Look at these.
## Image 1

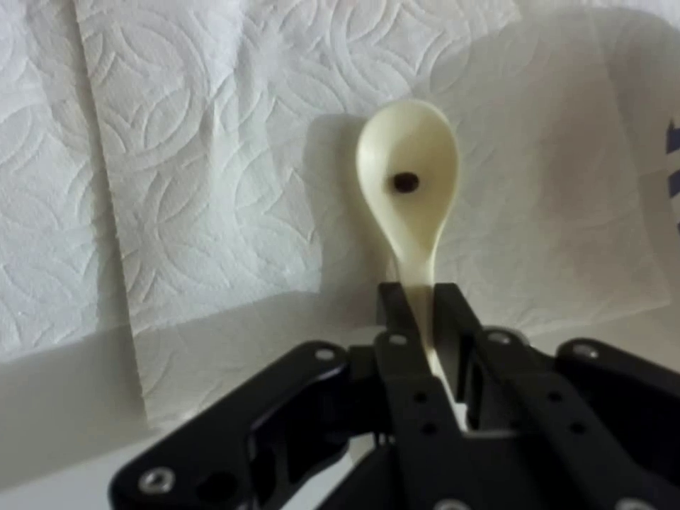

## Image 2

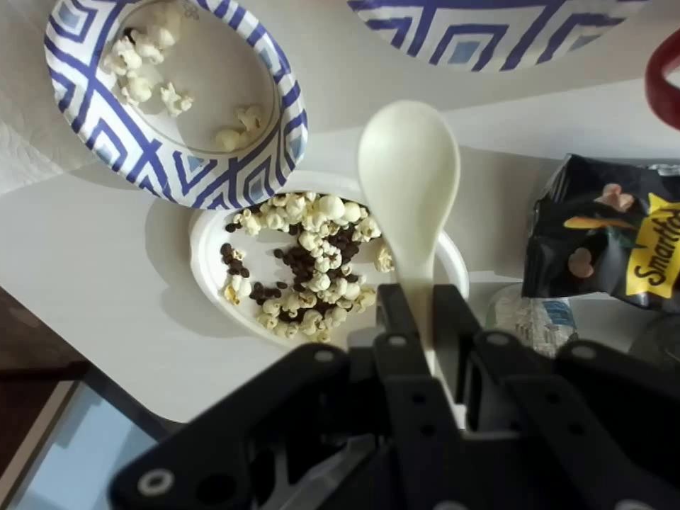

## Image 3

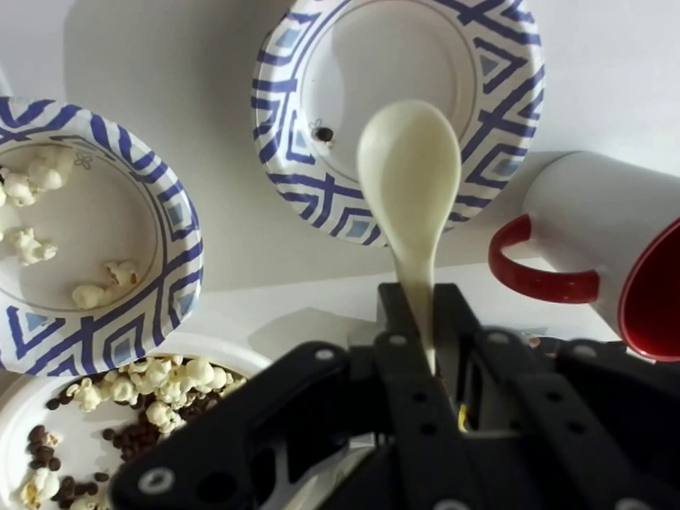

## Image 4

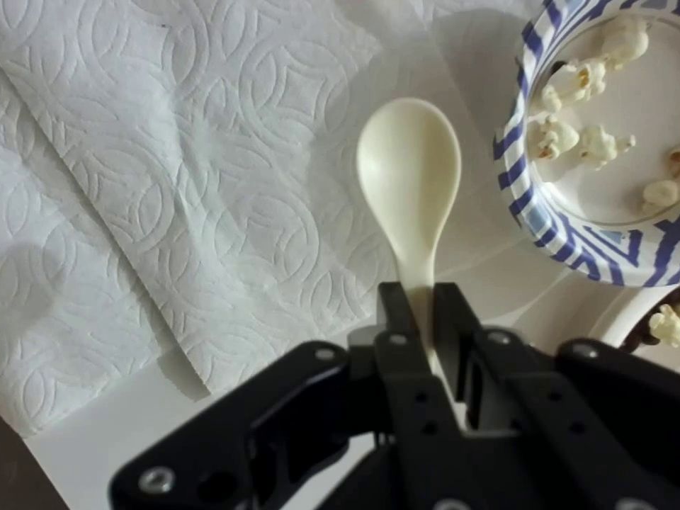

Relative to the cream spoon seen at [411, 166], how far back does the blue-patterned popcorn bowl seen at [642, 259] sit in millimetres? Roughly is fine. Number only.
74

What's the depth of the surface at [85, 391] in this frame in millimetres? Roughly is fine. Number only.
275

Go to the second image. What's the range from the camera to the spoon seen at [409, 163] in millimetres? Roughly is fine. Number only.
176

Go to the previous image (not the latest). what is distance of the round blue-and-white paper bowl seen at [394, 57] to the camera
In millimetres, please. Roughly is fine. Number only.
281

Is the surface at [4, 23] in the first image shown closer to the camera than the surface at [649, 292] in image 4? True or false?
true

